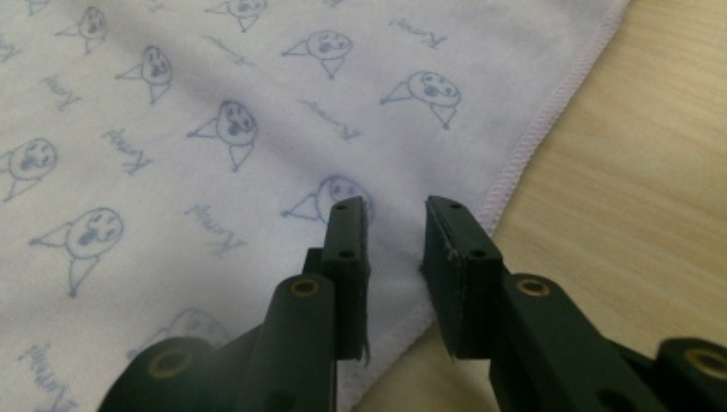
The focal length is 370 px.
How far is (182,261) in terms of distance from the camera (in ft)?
0.336

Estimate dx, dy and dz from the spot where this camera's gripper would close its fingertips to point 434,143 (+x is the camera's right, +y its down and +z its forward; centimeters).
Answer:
(1.3, -2.6, 0.2)

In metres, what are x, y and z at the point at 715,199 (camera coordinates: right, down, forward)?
(0.110, -0.002, 0.116)

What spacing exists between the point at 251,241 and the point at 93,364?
4.9 cm

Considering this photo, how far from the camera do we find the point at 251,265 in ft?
0.330

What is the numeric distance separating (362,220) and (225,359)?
4.2cm

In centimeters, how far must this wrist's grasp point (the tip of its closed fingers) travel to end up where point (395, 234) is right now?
1.2

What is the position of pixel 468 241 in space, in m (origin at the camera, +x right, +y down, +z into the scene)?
(0.021, 0.007, 0.075)

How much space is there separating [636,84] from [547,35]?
38 millimetres

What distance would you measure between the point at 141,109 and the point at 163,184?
0.048 m

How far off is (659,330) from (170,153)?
0.523ft

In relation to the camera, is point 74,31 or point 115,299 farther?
point 74,31

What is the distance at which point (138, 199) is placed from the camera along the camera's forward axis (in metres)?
0.118

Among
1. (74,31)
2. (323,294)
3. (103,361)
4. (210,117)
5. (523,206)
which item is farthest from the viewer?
(74,31)

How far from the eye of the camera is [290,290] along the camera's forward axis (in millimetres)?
65

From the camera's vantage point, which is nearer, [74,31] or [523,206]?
[523,206]

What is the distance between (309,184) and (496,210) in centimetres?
5.5

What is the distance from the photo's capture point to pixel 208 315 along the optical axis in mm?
96

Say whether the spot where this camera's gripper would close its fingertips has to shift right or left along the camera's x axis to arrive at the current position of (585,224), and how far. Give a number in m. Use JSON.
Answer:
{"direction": "right", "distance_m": 0.061}

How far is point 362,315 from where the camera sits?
7.3cm

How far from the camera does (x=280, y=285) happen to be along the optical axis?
0.219 feet

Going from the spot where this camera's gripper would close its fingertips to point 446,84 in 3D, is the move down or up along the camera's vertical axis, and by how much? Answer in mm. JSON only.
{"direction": "up", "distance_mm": 49}

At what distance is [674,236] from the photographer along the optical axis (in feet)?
0.366

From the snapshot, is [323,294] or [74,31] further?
[74,31]

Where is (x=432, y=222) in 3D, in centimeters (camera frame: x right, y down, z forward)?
(1.6, 0.4, 8.7)

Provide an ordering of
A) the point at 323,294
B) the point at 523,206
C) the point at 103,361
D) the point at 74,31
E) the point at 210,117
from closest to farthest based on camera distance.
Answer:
1. the point at 323,294
2. the point at 103,361
3. the point at 523,206
4. the point at 210,117
5. the point at 74,31

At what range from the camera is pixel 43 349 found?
0.096m
